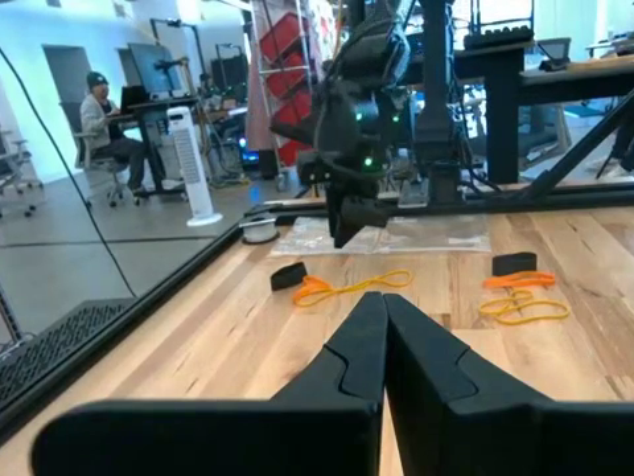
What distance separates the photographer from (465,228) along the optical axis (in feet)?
2.15

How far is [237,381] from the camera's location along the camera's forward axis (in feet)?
1.29

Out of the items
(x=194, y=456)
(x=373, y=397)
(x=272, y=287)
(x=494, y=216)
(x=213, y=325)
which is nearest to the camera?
(x=194, y=456)

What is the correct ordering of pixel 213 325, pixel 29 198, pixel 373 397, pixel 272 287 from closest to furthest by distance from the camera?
pixel 373 397, pixel 213 325, pixel 272 287, pixel 29 198

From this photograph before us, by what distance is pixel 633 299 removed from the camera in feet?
1.34

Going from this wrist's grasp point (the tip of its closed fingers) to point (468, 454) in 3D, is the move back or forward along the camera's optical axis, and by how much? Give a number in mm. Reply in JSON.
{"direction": "back", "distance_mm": 56}

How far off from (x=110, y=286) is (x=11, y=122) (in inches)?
136.68

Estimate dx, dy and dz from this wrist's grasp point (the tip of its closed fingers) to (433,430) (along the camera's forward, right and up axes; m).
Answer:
(-0.043, 0.000, -0.010)

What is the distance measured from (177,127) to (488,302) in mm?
3423

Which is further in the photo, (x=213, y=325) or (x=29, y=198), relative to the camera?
(x=29, y=198)

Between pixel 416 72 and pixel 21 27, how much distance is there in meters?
5.43

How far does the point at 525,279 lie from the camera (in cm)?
47.4

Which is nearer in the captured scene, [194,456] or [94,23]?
[194,456]

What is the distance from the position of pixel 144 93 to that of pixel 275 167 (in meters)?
1.44

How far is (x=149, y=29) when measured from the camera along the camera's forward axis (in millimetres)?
4751

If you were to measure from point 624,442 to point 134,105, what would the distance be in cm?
480.3

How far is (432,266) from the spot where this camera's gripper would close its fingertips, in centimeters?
46.2

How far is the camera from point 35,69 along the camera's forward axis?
4.75 m

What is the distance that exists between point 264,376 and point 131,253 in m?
3.18

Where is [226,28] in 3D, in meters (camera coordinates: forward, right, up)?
(4.698, -0.967, 2.257)

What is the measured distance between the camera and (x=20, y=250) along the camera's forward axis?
12.329ft

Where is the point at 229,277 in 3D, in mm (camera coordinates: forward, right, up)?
(622, -124, -56)

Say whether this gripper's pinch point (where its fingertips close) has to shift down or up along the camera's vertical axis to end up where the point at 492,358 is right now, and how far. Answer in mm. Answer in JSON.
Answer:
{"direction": "down", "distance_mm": 85}

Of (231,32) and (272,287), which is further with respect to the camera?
(231,32)

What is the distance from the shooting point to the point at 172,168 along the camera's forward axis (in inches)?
175.14

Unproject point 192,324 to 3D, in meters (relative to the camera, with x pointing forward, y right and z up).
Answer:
(0.507, -0.144, -0.101)

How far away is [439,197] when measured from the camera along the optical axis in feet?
2.39
